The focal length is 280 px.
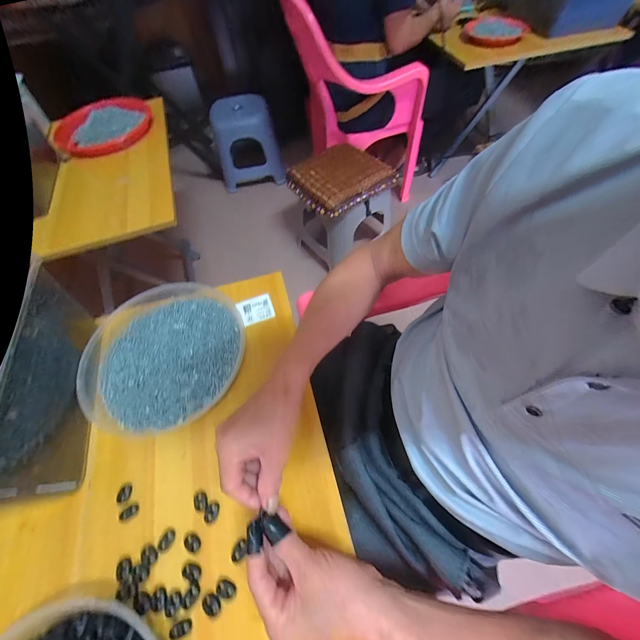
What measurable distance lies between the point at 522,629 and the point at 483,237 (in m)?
0.343

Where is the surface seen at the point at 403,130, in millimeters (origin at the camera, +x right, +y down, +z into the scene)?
(337, -763, 1126)

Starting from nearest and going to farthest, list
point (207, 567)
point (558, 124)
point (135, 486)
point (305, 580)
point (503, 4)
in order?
point (558, 124) → point (305, 580) → point (207, 567) → point (135, 486) → point (503, 4)

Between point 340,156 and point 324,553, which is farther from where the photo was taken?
point 340,156

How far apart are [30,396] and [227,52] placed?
1672 millimetres

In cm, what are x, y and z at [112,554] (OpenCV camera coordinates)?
(-23.3, 26.4, 31.5)

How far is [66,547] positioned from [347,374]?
1.315 feet

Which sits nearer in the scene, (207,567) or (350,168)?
(207,567)

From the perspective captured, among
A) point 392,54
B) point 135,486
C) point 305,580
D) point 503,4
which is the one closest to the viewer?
point 305,580

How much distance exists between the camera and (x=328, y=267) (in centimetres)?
117.9

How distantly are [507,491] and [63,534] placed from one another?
48.9cm

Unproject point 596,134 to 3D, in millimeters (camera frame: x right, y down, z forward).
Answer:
(191, -128, 193)

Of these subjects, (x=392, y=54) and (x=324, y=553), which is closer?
(x=324, y=553)

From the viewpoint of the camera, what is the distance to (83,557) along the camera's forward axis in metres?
0.317

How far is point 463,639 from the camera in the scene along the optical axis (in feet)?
0.752

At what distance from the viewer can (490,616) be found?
9.70 inches

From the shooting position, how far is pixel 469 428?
10.93 inches

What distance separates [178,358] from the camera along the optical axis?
41.4cm

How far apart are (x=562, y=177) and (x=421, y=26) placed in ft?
3.733

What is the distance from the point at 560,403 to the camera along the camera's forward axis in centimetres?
20.2

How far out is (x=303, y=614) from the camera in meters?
0.225

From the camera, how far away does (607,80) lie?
19.8cm

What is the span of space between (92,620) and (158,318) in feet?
1.135
